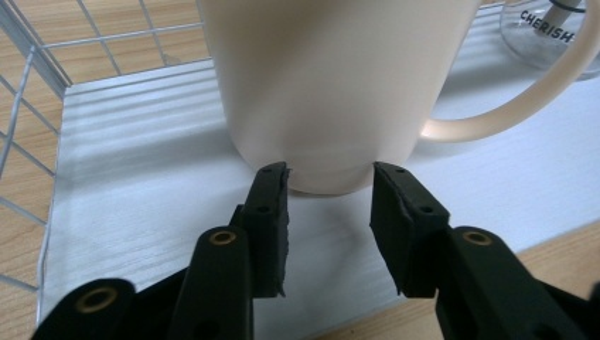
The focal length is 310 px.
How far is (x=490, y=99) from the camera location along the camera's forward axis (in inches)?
6.34

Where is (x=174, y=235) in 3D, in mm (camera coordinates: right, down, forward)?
(-48, 25, 118)

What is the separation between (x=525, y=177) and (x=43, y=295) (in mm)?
194

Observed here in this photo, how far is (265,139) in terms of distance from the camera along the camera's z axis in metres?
0.097

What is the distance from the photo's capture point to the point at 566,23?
149 millimetres

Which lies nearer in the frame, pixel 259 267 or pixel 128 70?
pixel 259 267

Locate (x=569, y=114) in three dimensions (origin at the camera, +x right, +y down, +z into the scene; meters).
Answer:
(0.139, -0.029, 0.157)

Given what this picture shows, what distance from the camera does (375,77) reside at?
0.084 meters

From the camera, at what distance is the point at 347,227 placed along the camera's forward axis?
12.2cm

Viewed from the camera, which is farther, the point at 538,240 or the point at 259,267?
the point at 538,240

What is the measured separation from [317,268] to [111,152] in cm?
10.6

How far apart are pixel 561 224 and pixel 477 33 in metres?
0.131

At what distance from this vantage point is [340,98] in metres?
0.089

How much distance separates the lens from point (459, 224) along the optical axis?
4.81 inches

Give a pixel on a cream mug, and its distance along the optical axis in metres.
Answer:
(340,85), 0.085 metres

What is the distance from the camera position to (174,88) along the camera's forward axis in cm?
16.4

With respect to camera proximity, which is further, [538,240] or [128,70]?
[128,70]

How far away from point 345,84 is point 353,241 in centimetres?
6.2

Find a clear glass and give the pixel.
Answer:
(549, 24)
